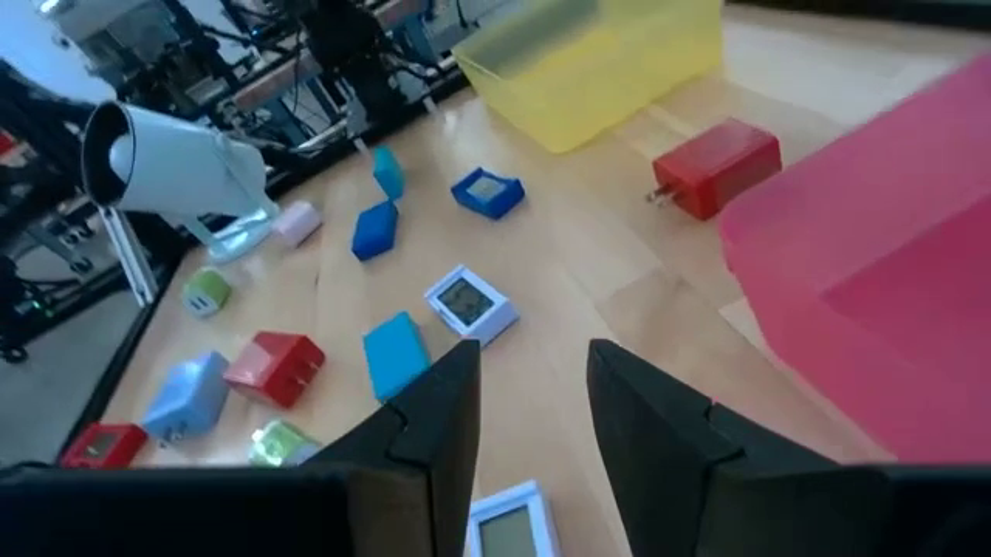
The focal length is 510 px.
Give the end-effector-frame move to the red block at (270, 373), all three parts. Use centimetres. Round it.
16 cm left / 12 cm down / 19 cm forward
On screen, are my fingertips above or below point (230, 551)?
Above
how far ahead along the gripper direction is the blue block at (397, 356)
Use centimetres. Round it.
17 cm
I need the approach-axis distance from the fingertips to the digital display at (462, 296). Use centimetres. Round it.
20 cm
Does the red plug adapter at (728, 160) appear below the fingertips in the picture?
No
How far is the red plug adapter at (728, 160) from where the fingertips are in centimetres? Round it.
23 cm
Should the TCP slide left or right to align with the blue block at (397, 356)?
Left
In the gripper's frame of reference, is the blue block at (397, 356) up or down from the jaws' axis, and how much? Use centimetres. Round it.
9 cm down
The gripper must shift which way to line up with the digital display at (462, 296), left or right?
Left
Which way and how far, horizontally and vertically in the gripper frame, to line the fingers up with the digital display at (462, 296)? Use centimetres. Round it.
3 cm left / 7 cm down
